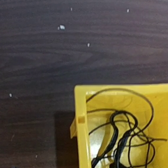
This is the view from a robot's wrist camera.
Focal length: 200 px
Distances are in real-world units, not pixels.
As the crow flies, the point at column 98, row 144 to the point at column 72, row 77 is 102 mm.
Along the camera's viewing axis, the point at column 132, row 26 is 347 mm out.
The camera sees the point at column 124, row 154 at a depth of 248 mm.
